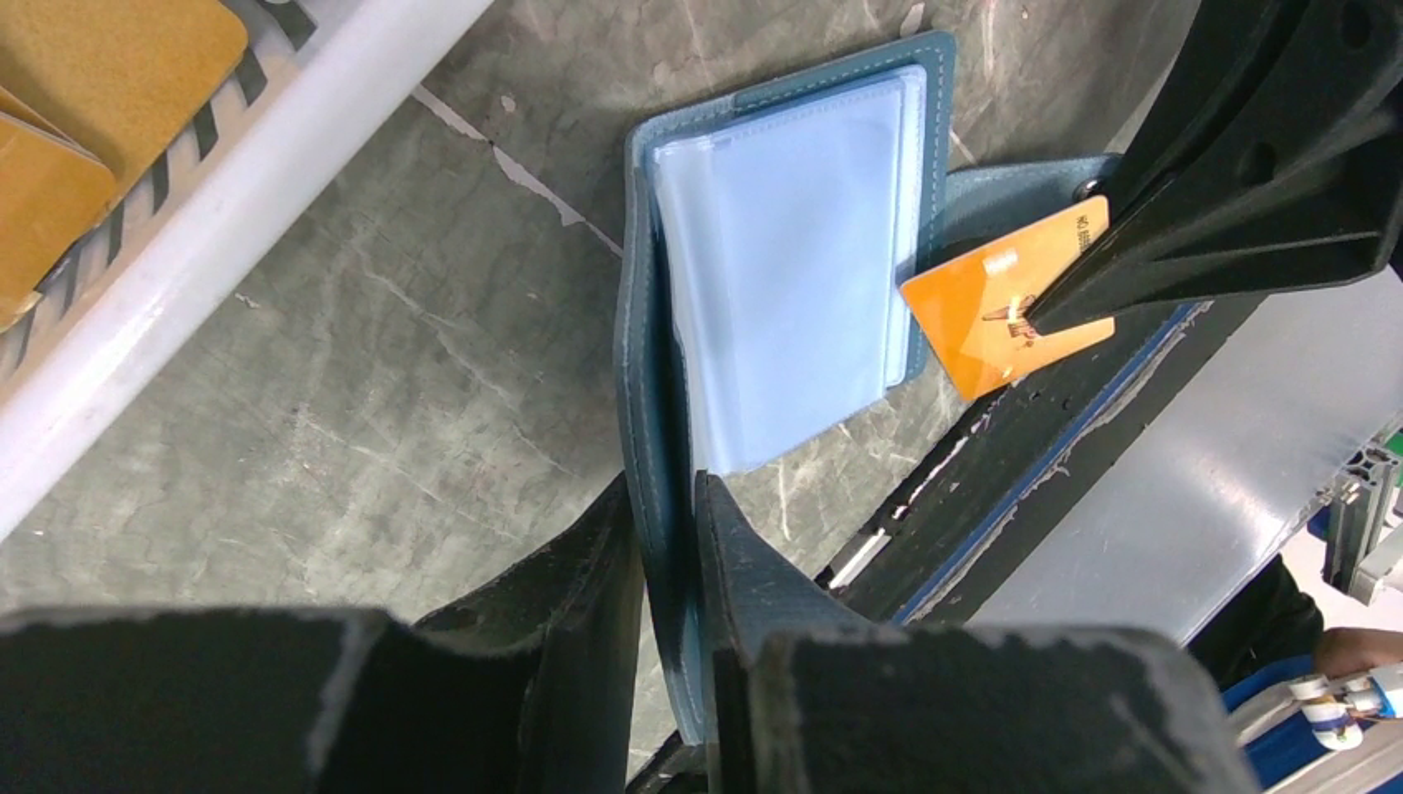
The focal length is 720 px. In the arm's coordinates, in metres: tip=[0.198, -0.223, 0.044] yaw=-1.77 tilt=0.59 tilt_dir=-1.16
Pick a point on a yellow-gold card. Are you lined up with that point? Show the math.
Yellow-gold card: at (972, 298)
Where the gripper would land: (601, 399)
Error right in the picture ≈ 0.108 m
Error up in the picture ≈ 0.011 m
Picture right, in the arm's axes = (cos(yaw), sin(yaw)) = (cos(-1.77), sin(-1.77)) = (-0.198, -0.980)
Picture up, in the arm's axes = (-sin(yaw), cos(yaw)) = (0.980, -0.198)
Move = error right · picture right + error up · picture up = 0.108 · (-0.198, -0.980) + 0.011 · (0.980, -0.198) = (-0.011, -0.108) m
Goal = tip + move = (0.198, -0.223) + (-0.011, -0.108) = (0.187, -0.331) m
Length of the move = √((-0.011)² + (-0.108)²) = 0.109 m
Lined up (within 0.02 m)? 0.109 ≥ 0.02, so no
